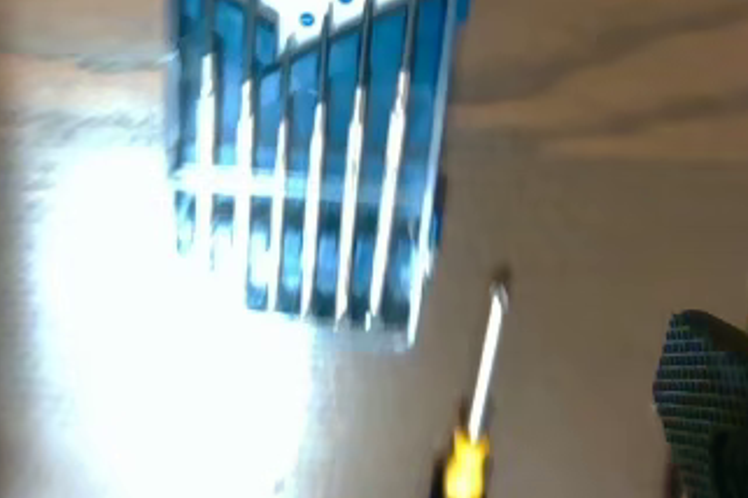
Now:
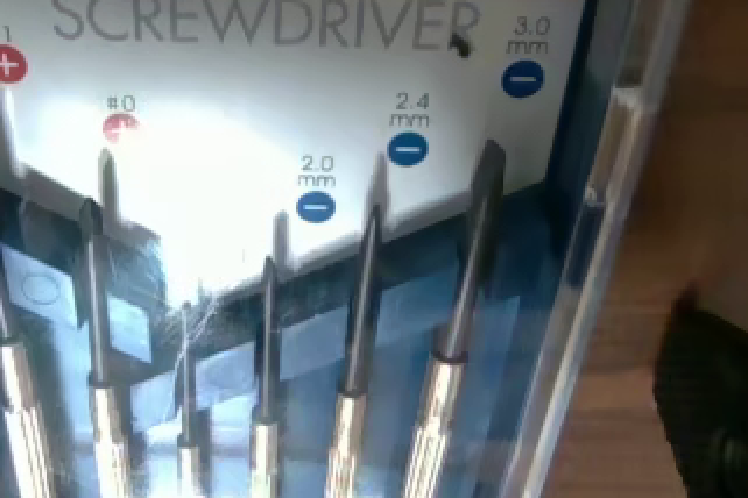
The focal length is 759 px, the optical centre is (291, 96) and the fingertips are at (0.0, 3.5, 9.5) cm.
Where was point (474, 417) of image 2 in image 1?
[416, 99]
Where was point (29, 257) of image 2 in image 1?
[224, 11]
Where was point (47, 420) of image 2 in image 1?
[218, 105]
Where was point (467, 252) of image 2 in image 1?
[408, 13]
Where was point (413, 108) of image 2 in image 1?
out of view
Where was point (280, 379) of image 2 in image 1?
[328, 76]
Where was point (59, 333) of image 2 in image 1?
[230, 56]
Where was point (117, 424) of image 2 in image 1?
[249, 110]
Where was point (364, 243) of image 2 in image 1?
[359, 19]
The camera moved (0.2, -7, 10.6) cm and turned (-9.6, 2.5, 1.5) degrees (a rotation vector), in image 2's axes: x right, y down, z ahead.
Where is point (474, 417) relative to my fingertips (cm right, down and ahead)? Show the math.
In image 1: (416, 99)
Lens distortion: small
With the camera's turn undone = (416, 99) rotated by (9.6, -2.5, -1.5) degrees = (382, -32)
Disparity in y = -32 − 417 = -449 px
Pixels from centre = -32 − 96 = -128 px
Depth = (focal length × move down − pixels from centre × move ahead) / disparity = (759 × (-7) − (-128) × 10.6) / (-449) = (-5313 − (-1356.8)) / (-449) = -3956.2 / (-449) = 8.8 cm
Right of the camera = (x − centre x) × depth / focal length = (474 − 291) × 8.8 / 759 = 2.1 cm
Down from the camera = (y − centre y) × depth / focal length = (417 − 96) × 8.8 / 759 = 3.7 cm
Offset = (right, down, depth) − fingertips = (2.1, 3.7, 8.8) − (0.0, 3.5, 9.5) = (2.1, 0.2, -0.7) cm
Would the fingertips close on that exact spot? maybe
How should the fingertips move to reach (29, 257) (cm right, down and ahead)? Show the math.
In image 1: (224, 11)
Lens distortion: small
With the camera's turn undone = (224, 11) rotated by (9.6, -2.5, -1.5) degrees = (184, -120)
Disparity in y = -120 − 257 = -377 px
Pixels from centre = -120 − 96 = -216 px
Depth = (focal length × move down − pixels from centre × move ahead) / disparity = (759 × (-7) − (-216) × 10.6) / (-377) = (-5313 − (-2289.6)) / (-377) = -3023.4 / (-377) = 8.0 cm
Right of the camera = (x − centre x) × depth / focal length = (29 − 291) × 8.0 / 759 = -2.8 cm
Down from the camera = (y − centre y) × depth / focal length = (257 − 96) × 8.0 / 759 = 1.7 cm
Offset = (right, down, depth) − fingertips = (-2.8, 1.7, 8.0) − (0.0, 3.5, 9.5) = (-2.8, -1.8, -1.5) cm
Would the fingertips close on that exact spot? no
